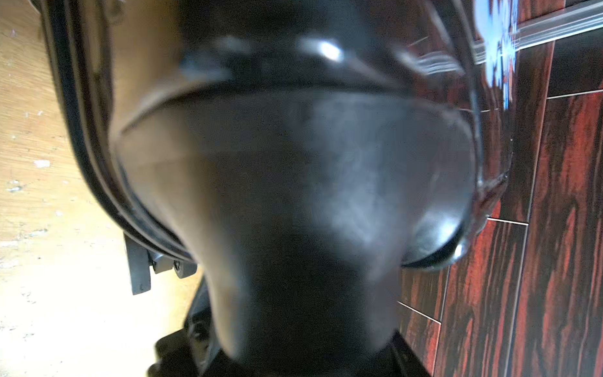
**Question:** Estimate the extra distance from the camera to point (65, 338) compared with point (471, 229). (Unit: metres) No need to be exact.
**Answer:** Approx. 0.12m

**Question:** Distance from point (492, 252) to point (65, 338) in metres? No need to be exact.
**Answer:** Approx. 0.66m

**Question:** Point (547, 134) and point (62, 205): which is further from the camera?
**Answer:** Point (547, 134)

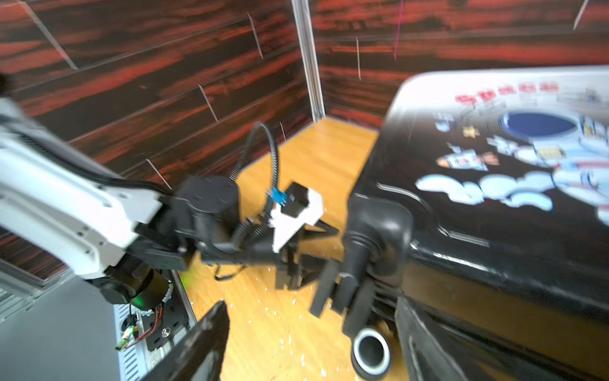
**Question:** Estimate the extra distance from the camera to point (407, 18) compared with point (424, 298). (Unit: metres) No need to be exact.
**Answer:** Approx. 0.30m

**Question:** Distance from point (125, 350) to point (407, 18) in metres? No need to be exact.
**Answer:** Approx. 0.88m

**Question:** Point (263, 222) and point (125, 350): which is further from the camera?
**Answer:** Point (125, 350)

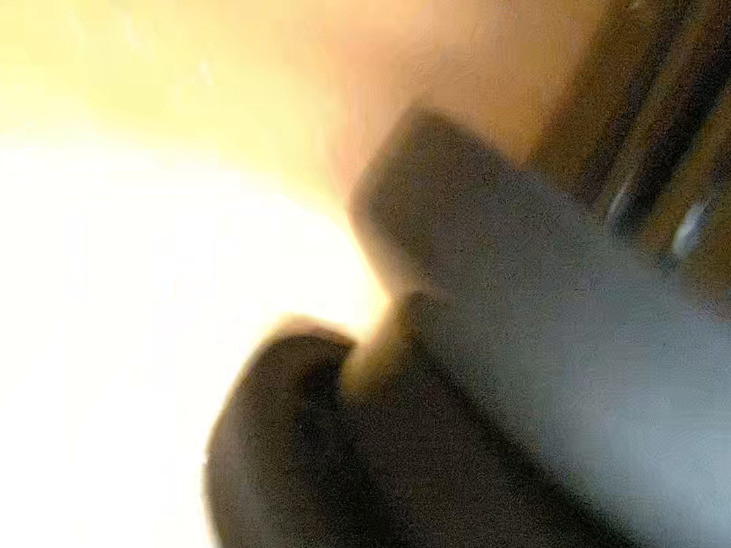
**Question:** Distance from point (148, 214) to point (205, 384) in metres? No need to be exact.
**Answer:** Approx. 0.08m

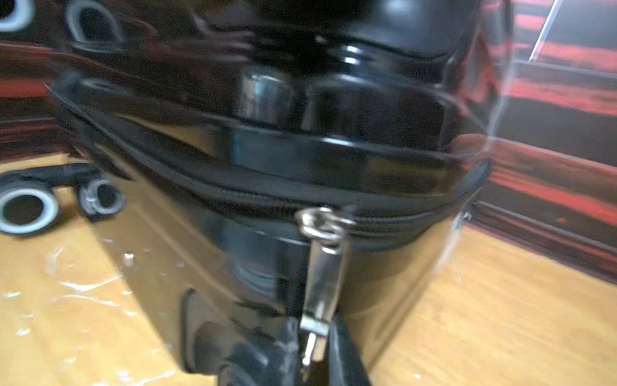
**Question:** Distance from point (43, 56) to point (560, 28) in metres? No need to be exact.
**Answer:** Approx. 0.81m

